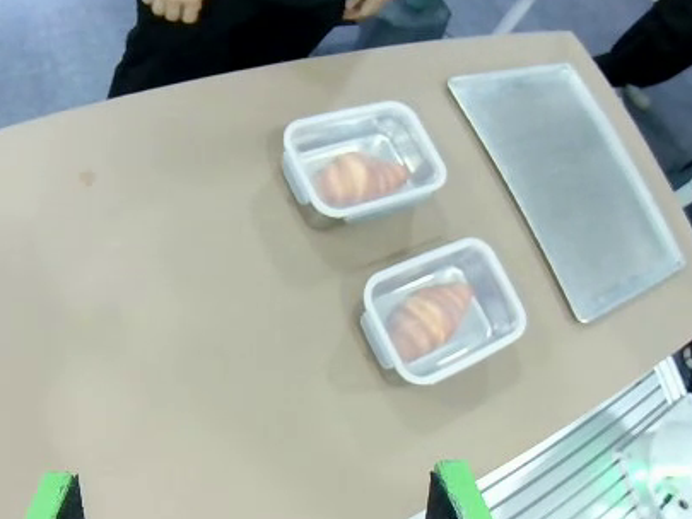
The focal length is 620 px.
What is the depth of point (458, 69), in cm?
88.3
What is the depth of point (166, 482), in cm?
60.9
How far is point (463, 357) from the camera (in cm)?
66.0
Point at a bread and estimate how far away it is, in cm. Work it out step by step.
Location: (424, 323)
Opposite edges: (418, 293), (447, 341)
Span in pixels = √((447 - 418)² + (341 - 293)²) = 56 px
Real span ≈ 6.5 cm
Distance from the camera = focal length · real span / span in pixels = 620 · 6.5 / 56 = 72.0 cm
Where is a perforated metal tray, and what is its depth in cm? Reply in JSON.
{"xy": [595, 221], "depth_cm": 84.8}
